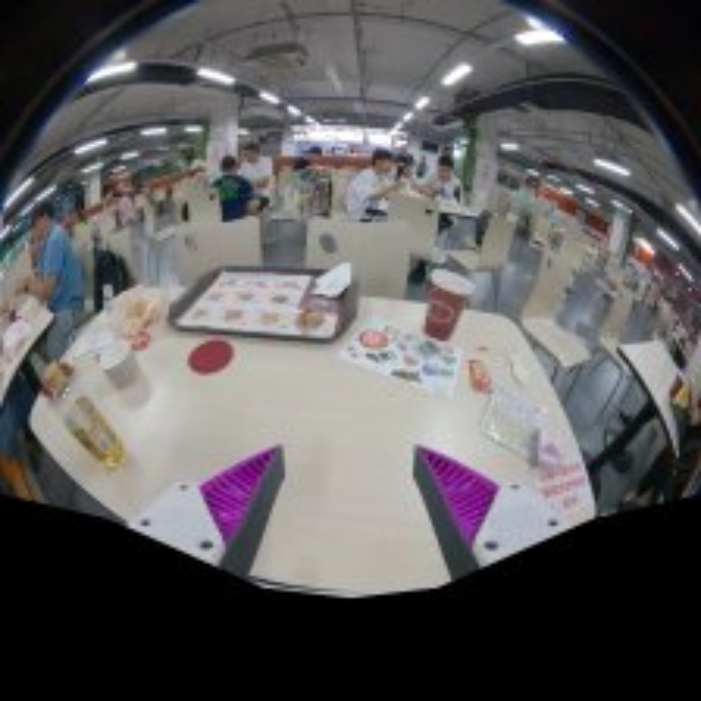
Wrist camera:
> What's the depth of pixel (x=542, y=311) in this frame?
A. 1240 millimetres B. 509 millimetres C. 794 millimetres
A.
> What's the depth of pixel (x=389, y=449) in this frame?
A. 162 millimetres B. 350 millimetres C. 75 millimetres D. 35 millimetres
B.
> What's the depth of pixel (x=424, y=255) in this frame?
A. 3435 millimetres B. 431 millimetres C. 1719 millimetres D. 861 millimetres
C.
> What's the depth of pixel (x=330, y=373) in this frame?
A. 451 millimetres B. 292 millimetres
A.
